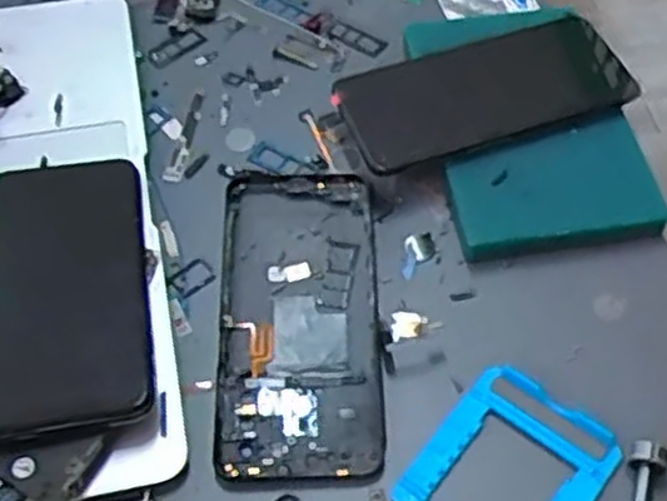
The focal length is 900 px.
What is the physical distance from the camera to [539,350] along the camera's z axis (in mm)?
435

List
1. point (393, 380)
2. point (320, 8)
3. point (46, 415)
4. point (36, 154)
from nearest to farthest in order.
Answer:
point (46, 415) < point (393, 380) < point (36, 154) < point (320, 8)

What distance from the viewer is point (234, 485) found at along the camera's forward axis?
0.395 metres

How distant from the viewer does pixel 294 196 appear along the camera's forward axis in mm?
480

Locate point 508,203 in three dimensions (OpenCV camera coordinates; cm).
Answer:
(9.1, -2.4, 46.6)

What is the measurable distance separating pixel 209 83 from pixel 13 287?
0.179 metres

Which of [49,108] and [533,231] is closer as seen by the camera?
[533,231]

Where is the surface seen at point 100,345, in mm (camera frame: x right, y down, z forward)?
(-107, 44, 420)

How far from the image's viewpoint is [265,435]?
0.410m

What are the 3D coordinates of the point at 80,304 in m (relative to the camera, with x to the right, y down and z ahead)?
(-0.121, 0.026, 0.434)

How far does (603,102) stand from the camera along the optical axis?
0.494 meters

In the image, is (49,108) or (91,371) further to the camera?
(49,108)

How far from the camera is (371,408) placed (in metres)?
0.415

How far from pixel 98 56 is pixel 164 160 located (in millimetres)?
90

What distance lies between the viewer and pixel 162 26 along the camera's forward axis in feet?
1.872

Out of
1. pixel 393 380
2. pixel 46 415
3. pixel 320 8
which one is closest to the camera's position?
pixel 46 415

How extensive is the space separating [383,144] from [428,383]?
0.130 m

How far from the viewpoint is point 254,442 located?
0.407 meters

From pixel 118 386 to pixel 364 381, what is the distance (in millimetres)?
111

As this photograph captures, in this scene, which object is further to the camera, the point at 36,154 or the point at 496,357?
the point at 36,154

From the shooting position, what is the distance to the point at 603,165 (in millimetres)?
479

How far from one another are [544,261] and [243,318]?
0.156 metres

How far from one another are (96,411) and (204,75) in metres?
0.237
